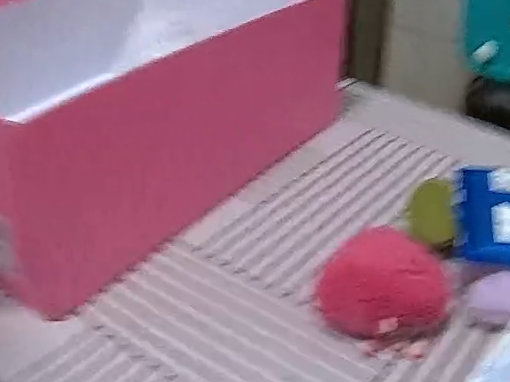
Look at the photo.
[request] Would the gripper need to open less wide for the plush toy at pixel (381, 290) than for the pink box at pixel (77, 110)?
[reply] yes
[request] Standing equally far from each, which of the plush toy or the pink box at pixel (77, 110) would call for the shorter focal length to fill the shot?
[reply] the pink box
